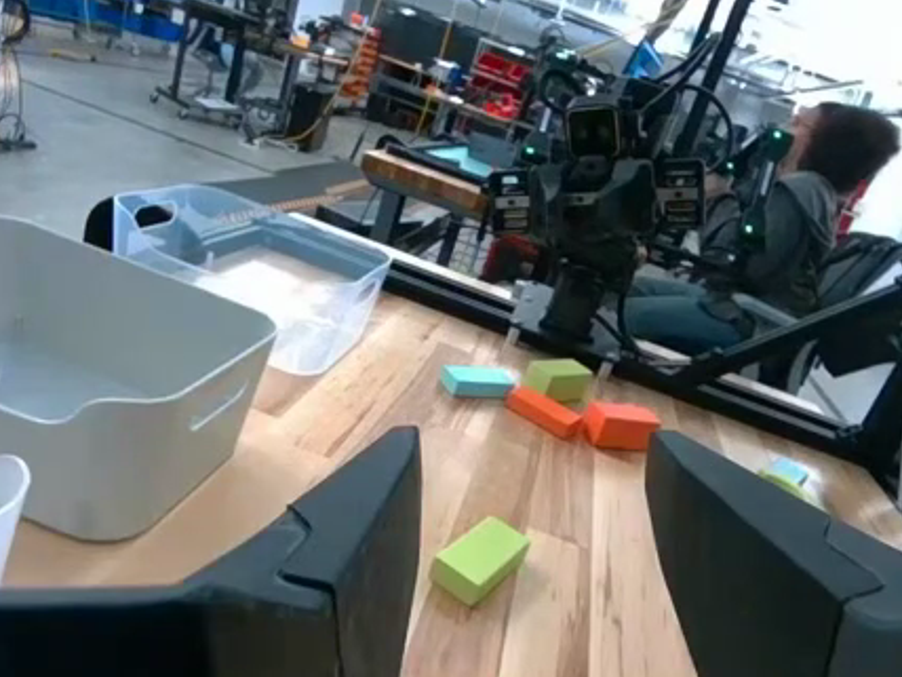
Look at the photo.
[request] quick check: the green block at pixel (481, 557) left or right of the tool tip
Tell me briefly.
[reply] From what I can see, left.
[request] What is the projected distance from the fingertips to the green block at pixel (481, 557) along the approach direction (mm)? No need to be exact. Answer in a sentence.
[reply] It's 202mm.
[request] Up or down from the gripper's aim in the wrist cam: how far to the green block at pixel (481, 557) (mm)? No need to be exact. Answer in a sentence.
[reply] Offset is 171mm down.
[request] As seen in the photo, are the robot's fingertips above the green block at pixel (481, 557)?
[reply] Yes.
